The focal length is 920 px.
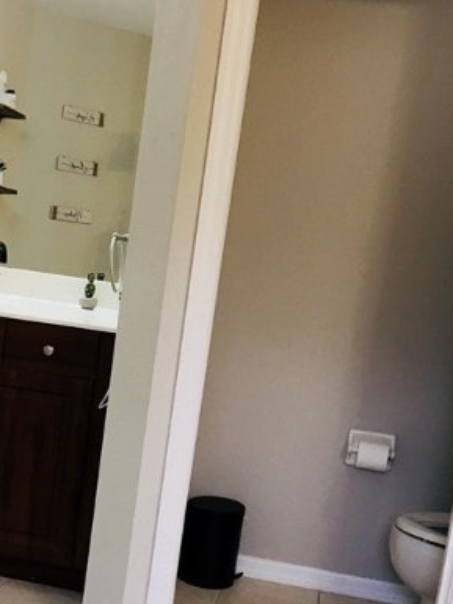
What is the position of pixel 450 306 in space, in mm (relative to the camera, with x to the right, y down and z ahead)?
(758, 22, 3224)

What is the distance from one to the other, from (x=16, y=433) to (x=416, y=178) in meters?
1.58

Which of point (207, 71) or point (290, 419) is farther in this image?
point (290, 419)

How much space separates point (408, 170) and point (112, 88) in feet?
3.41

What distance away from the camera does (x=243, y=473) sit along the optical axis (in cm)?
331

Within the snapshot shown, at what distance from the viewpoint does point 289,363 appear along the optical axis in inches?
129

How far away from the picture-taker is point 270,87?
323 cm

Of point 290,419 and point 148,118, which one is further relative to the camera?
point 290,419

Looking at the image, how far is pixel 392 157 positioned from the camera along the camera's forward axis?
3.22m

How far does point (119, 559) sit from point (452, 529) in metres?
0.84

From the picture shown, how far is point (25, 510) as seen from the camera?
275 cm

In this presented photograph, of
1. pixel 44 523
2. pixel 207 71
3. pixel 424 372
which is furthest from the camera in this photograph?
pixel 424 372

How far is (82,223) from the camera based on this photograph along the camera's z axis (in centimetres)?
319

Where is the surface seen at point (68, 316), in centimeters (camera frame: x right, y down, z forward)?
(-48, 4, 277)

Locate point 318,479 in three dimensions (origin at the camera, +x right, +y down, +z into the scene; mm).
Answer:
(330, 635, 3282)

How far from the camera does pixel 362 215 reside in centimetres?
323

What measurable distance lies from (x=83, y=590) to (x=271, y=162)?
1.57 meters

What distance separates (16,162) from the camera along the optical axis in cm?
322

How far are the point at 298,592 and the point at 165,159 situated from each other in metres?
1.72

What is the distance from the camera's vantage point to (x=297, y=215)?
325cm

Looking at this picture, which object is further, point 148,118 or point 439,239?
point 439,239

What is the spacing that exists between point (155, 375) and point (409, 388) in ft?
4.11

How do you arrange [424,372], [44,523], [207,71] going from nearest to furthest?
[207,71], [44,523], [424,372]
